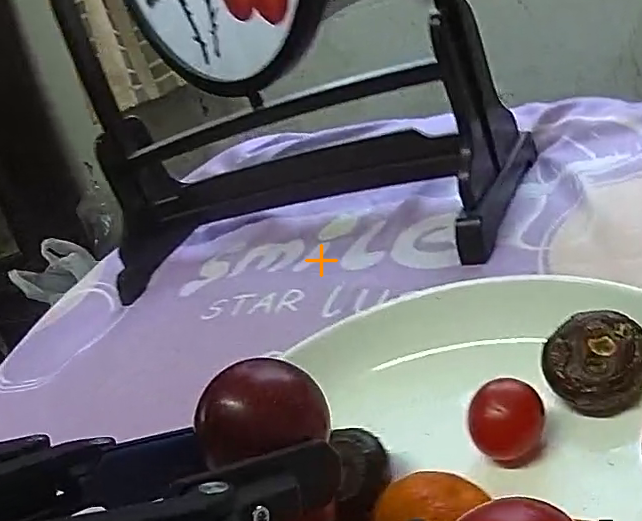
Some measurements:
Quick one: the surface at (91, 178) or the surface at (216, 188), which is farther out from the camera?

the surface at (91, 178)

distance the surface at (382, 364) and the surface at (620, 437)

11.6 centimetres

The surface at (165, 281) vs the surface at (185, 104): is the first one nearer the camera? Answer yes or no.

yes

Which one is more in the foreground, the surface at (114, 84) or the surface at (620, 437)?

the surface at (620, 437)

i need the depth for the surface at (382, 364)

28.2 centimetres

